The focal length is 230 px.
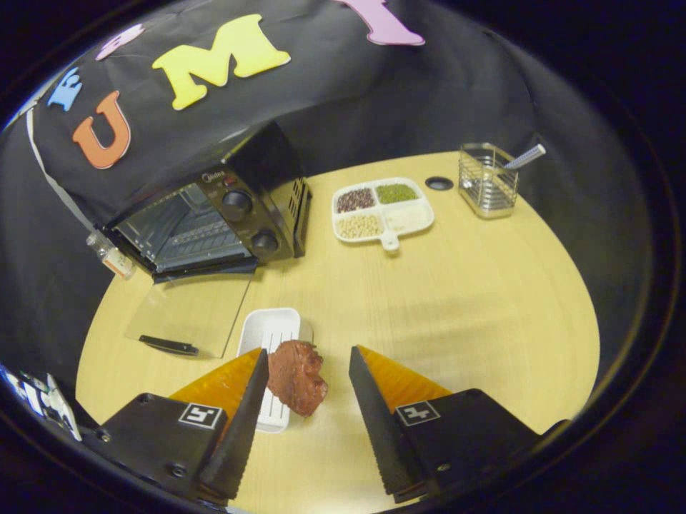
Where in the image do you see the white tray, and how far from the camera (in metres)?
(269, 335), 0.243 metres

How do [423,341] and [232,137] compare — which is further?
[232,137]

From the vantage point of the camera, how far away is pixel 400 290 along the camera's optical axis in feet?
0.883

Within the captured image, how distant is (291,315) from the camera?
23.2cm

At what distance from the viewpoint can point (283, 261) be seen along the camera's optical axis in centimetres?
34.1

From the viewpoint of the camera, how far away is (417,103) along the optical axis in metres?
0.443

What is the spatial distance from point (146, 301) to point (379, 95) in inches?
30.80

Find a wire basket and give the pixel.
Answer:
(488, 180)

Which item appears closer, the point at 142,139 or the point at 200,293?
the point at 200,293

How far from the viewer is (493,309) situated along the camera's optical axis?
0.221 meters

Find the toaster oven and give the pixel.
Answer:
[217, 218]

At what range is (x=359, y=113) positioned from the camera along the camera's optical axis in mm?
469

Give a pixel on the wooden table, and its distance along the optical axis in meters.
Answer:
(453, 300), 0.244 meters

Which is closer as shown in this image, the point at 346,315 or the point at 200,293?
the point at 346,315

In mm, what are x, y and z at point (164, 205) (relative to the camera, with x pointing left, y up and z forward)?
(395, 138, 390)

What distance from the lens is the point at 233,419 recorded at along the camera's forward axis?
2.32 inches

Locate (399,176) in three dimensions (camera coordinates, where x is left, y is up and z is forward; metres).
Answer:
(-0.117, 0.183, 0.427)

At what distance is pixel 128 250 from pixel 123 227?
0.053 m

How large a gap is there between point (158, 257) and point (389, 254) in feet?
1.425

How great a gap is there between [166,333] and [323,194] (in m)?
0.425

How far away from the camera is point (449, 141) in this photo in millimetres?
536
